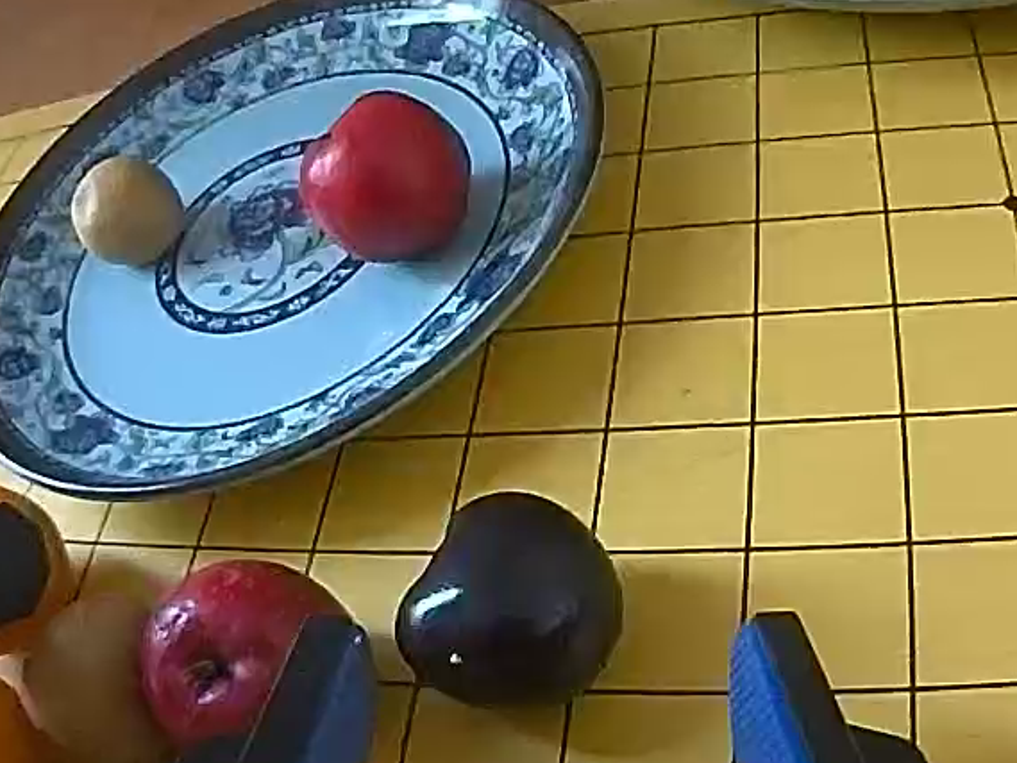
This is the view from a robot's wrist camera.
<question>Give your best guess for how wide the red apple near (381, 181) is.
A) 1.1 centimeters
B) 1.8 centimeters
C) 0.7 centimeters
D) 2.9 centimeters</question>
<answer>D</answer>
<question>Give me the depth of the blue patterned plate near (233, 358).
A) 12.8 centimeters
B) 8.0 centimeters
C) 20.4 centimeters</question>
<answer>C</answer>
